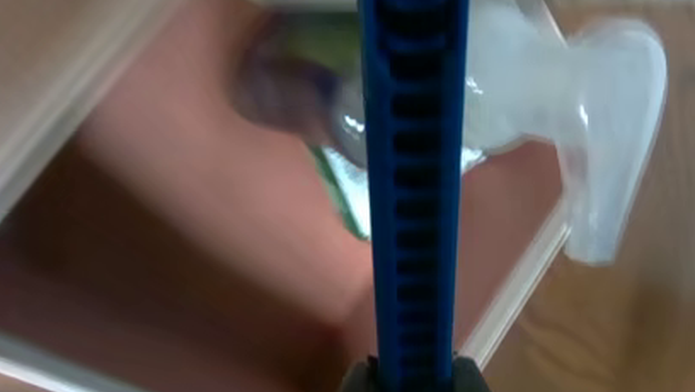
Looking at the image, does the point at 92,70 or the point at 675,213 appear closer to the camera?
the point at 92,70

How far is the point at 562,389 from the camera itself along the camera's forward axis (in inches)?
18.28

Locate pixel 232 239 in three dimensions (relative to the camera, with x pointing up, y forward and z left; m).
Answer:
(-0.020, 0.262, 0.052)

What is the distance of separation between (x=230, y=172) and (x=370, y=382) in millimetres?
181

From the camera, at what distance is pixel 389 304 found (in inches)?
3.01

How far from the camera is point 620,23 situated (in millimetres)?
371

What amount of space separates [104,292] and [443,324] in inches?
7.73

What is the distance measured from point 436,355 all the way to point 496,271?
0.188m

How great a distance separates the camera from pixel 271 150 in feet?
0.852

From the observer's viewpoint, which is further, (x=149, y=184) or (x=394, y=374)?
(x=149, y=184)

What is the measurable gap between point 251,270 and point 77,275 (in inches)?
2.90

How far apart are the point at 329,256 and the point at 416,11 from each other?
0.242 meters

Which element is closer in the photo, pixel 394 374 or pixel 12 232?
pixel 394 374

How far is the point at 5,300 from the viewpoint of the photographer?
21.9 cm

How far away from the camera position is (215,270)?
0.261 metres

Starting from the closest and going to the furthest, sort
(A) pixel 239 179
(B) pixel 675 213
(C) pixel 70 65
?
(C) pixel 70 65 < (A) pixel 239 179 < (B) pixel 675 213

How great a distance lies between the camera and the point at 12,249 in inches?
8.49

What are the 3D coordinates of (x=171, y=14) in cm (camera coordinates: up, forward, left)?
(7.1, 22.2, 6.8)

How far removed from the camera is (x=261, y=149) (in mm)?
256

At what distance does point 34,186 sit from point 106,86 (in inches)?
1.78

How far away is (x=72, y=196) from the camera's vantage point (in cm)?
22.1

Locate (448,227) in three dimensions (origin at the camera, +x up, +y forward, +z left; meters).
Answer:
(-0.004, 0.071, -0.013)

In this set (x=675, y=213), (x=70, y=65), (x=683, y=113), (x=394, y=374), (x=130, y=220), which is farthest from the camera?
(x=675, y=213)
